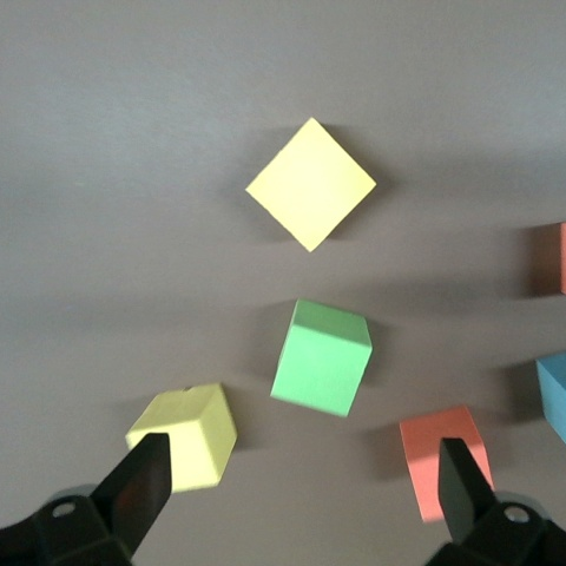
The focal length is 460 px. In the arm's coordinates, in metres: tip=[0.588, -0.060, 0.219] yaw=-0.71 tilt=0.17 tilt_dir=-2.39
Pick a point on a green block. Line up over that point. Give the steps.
Green block: at (326, 353)
Going straight down, the gripper lands at: (326, 294)
Gap right in the picture: about 0.001 m
Gap up in the picture: about -0.028 m
Picture right, in the arm's axes = (cos(yaw), sin(yaw)) = (cos(-0.71), sin(-0.71)) = (0.758, -0.652)
Picture up, in the arm's axes = (-sin(yaw), cos(yaw)) = (0.652, 0.758)
Move = gap right * picture right + gap up * picture up = 0.001 * (0.758, -0.652) + (-0.028) * (0.652, 0.758) = (-0.017, -0.022) m
Target = tip + move = (0.588, -0.060) + (-0.017, -0.022) = (0.571, -0.082) m
Length of the move = sqrt((-0.017)^2 + (-0.022)^2) = 0.028 m
Already lined up (within 0.02 m)? 0.028 >= 0.02, so no
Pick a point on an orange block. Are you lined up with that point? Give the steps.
Orange block: at (422, 433)
Going straight down, the gripper lands at: (326, 294)
Gap right in the picture: about 0.080 m
Gap up in the picture: about -0.118 m
Picture right, in the arm's axes = (cos(yaw), sin(yaw)) = (cos(-0.71), sin(-0.71)) = (0.758, -0.652)
Picture up, in the arm's axes = (-sin(yaw), cos(yaw)) = (0.652, 0.758)
Move = gap right * picture right + gap up * picture up = 0.080 * (0.758, -0.652) + (-0.118) * (0.652, 0.758) = (-0.016, -0.142) m
Target = tip + move = (0.588, -0.060) + (-0.016, -0.142) = (0.572, -0.202) m
Length of the move = sqrt((-0.016)^2 + (-0.142)^2) = 0.143 m
Lined up (within 0.02 m)? 0.143 >= 0.02, so no
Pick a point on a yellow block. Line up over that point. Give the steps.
Yellow block: at (313, 183)
Going straight down, the gripper lands at: (326, 294)
Gap right in the picture: about -0.004 m
Gap up in the picture: about 0.093 m
Picture right, in the arm's axes = (cos(yaw), sin(yaw)) = (cos(-0.71), sin(-0.71)) = (0.758, -0.652)
Picture up, in the arm's axes = (-sin(yaw), cos(yaw)) = (0.652, 0.758)
Move = gap right * picture right + gap up * picture up = -0.004 * (0.758, -0.652) + 0.093 * (0.652, 0.758) = (0.058, 0.073) m
Target = tip + move = (0.588, -0.060) + (0.058, 0.073) = (0.646, 0.013) m
Length of the move = sqrt(0.058^2 + 0.073^2) = 0.093 m
Already lined up (within 0.02 m)? 0.093 >= 0.02, so no
